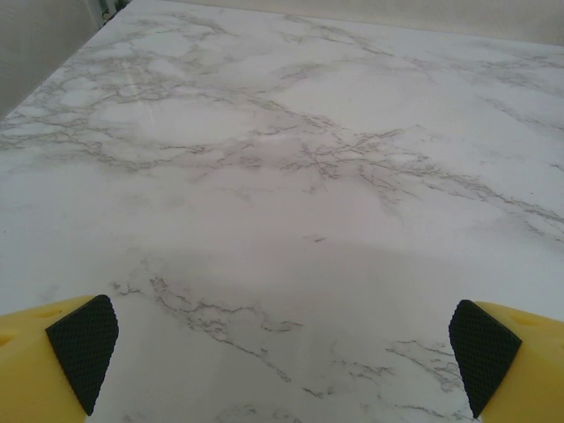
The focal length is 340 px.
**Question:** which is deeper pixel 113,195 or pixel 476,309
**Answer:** Pixel 113,195.

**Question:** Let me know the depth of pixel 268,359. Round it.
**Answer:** Somewhere near 15 centimeters.

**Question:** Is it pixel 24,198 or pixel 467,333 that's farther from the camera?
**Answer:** Pixel 24,198 is further away.

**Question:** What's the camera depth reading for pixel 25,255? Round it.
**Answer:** Pixel 25,255 sits about 18 centimeters away.

